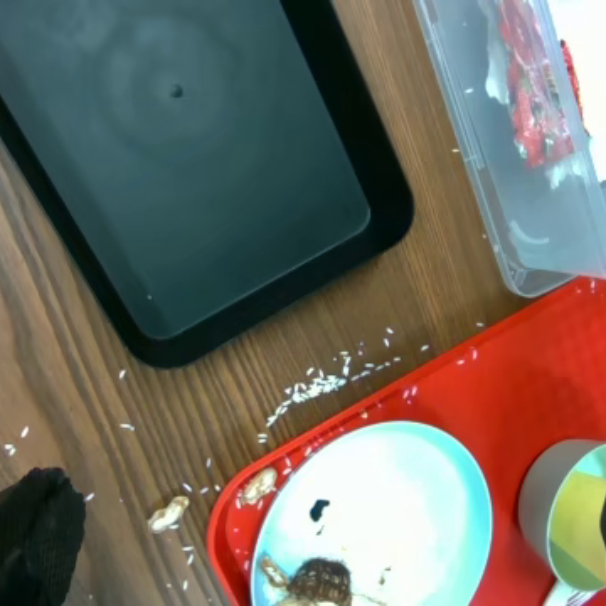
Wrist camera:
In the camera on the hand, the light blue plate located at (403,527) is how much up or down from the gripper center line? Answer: Down 245 millimetres.
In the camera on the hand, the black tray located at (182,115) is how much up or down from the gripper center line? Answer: Up 31 millimetres.
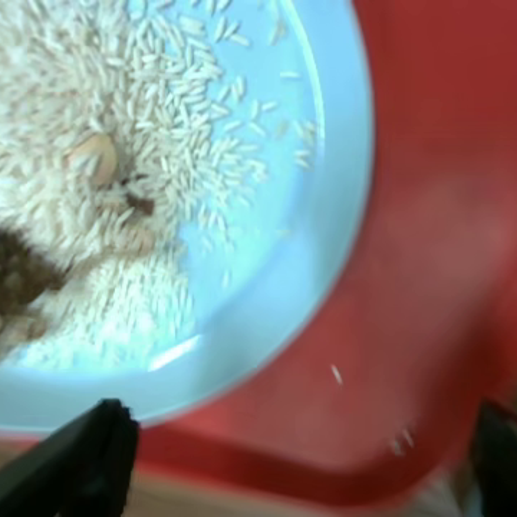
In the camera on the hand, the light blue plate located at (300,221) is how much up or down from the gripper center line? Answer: Up 12 millimetres.
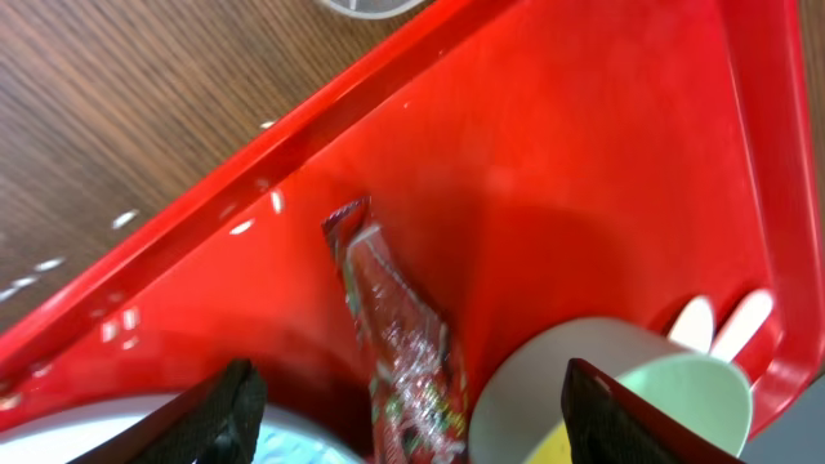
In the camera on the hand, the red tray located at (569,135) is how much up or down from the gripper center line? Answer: Up 36 millimetres.
